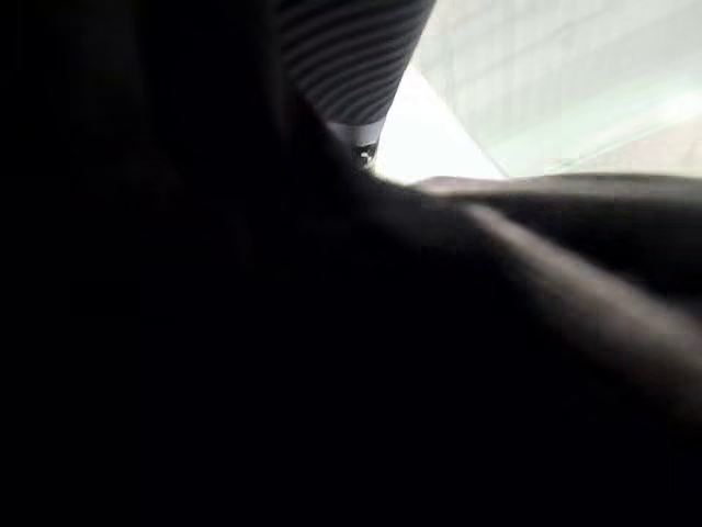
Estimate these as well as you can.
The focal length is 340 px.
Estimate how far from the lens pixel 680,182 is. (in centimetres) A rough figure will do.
9 cm

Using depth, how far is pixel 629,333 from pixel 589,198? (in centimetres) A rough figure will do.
4 cm

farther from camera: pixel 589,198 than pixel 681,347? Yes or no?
yes

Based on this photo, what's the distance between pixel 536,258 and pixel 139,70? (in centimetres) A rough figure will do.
9 cm

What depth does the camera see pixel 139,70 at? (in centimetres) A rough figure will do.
6 cm

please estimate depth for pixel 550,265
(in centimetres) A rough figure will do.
8 cm

